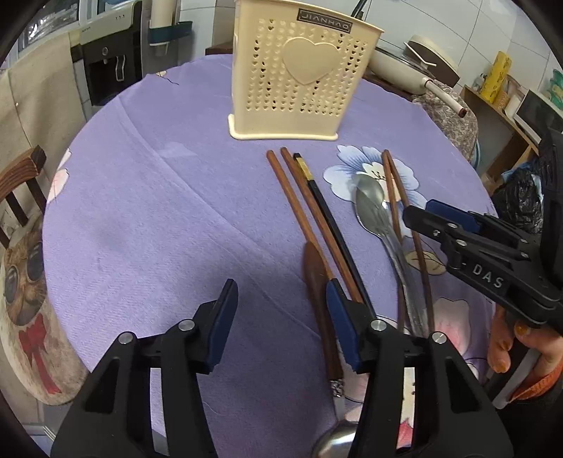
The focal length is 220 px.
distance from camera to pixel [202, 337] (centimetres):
6.9
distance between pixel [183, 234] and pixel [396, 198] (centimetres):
20.8
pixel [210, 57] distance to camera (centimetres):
39.2
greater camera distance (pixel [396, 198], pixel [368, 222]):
pixel [396, 198]
